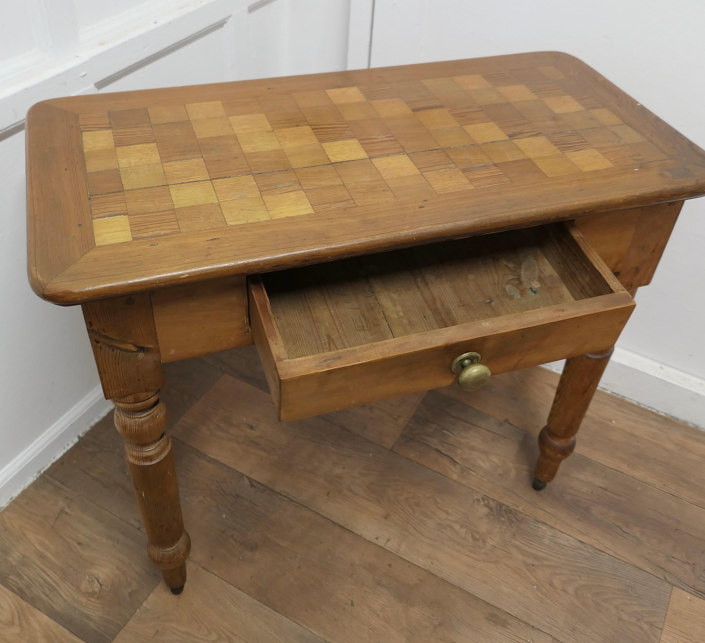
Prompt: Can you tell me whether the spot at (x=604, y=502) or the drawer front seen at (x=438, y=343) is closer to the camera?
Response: The drawer front seen at (x=438, y=343).

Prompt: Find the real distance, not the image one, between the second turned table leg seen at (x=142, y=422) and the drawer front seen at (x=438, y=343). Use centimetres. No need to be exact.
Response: 46 cm.

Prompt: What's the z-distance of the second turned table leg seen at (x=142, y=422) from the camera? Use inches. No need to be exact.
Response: 60 in.

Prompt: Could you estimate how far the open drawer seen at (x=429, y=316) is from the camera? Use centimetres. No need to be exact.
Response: 158 cm.

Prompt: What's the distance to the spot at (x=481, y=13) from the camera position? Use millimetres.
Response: 2053 mm.

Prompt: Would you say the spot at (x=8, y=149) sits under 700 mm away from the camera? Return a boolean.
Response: False

